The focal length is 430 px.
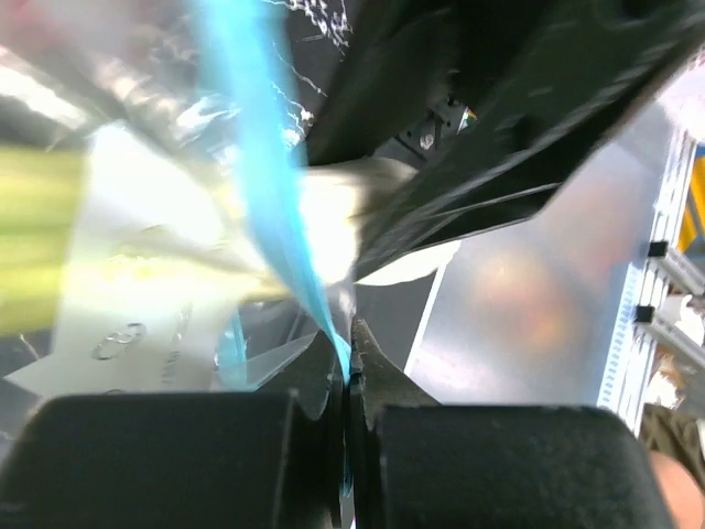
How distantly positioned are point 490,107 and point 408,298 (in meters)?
0.341

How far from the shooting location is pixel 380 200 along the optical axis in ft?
0.479

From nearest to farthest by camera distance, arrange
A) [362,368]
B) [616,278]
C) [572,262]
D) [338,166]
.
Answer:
[362,368] < [338,166] < [572,262] < [616,278]

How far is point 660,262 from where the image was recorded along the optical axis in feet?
2.244

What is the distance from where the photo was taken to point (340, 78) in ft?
0.434

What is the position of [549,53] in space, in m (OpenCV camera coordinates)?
(0.041, -0.045, 0.089)

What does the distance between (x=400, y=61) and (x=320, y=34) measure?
1.030 feet

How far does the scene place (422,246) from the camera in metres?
0.157

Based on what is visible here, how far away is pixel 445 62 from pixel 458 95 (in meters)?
0.020

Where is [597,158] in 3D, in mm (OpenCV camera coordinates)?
(354, -161, 620)

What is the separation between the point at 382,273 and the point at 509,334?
394 millimetres

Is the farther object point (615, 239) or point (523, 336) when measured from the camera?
point (615, 239)

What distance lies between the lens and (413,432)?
0.108 ft

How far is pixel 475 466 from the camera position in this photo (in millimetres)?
31

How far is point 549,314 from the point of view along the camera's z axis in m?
0.553

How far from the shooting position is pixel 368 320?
412 millimetres

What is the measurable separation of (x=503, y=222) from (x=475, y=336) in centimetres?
35.0

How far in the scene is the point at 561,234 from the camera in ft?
1.872

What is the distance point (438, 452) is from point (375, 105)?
0.422ft

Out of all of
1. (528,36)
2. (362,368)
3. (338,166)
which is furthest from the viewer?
(338,166)

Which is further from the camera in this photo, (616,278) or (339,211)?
(616,278)

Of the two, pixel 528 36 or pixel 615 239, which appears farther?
pixel 615 239

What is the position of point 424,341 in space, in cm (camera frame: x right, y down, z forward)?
(7.3, 7.5, 44.8)
